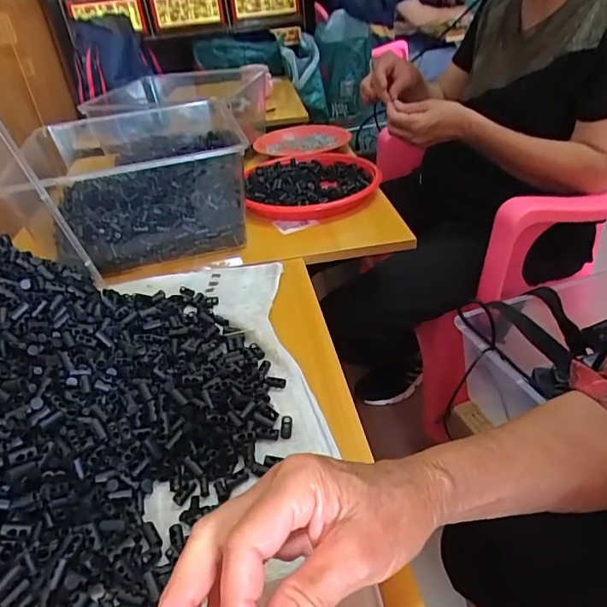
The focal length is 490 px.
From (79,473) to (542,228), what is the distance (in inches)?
27.54

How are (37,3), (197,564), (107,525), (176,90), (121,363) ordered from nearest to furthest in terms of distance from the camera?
(197,564), (107,525), (121,363), (176,90), (37,3)

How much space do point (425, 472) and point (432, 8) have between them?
2.722m

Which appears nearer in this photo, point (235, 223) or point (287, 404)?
point (287, 404)

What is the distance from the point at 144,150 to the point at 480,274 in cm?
75.0

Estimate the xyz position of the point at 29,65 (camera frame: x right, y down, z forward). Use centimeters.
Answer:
(-91.3, -79.4, 161.7)

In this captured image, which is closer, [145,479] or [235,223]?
[145,479]

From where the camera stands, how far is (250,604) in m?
0.208

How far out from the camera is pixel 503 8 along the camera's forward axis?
85.9cm

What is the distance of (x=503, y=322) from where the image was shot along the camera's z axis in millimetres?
757

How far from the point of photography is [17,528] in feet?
1.047

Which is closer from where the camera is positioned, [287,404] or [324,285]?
[287,404]

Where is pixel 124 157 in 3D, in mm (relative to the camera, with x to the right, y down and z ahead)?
(-348, -283, 942)

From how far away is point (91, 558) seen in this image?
0.314 metres

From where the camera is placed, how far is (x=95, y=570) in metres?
0.308

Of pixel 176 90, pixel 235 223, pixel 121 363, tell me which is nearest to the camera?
pixel 121 363

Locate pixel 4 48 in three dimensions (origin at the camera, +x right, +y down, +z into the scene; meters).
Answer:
(-1.011, -0.864, 1.642)

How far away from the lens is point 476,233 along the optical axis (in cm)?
82.3

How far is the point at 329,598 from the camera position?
218mm

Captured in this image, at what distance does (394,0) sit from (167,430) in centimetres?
230.6

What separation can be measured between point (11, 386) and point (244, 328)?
0.213 m

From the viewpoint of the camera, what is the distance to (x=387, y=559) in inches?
9.01

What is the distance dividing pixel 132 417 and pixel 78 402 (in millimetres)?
51
